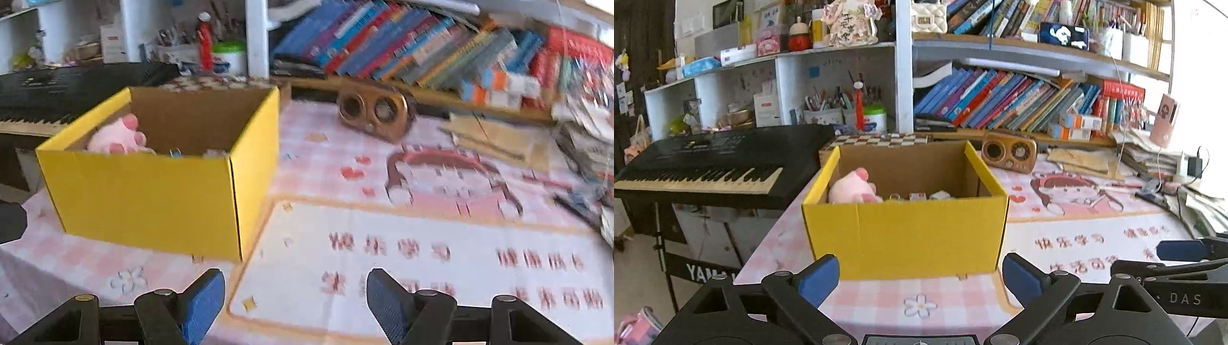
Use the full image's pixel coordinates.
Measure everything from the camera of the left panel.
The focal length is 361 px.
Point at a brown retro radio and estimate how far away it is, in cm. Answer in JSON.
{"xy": [373, 109], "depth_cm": 59.8}
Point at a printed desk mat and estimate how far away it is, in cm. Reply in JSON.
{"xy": [427, 266], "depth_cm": 35.6}
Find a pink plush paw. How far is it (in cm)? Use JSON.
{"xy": [117, 139], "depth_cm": 40.3}
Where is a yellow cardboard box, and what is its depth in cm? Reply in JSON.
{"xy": [153, 198], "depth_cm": 32.8}
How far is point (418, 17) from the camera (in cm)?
69.8
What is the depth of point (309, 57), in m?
0.806
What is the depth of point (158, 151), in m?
0.548
